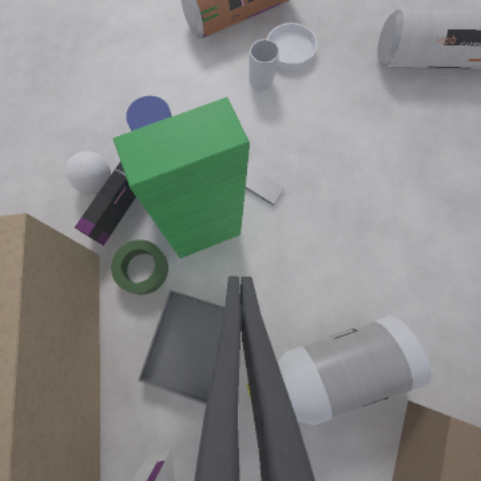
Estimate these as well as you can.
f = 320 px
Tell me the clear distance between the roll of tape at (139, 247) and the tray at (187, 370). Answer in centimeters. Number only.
1.2
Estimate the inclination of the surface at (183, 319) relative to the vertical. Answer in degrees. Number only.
90
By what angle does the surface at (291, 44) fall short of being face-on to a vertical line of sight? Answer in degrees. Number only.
0
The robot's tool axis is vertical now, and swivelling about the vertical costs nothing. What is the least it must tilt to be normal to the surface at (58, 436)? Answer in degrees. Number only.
90
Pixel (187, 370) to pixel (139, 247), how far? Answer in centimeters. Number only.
12.2
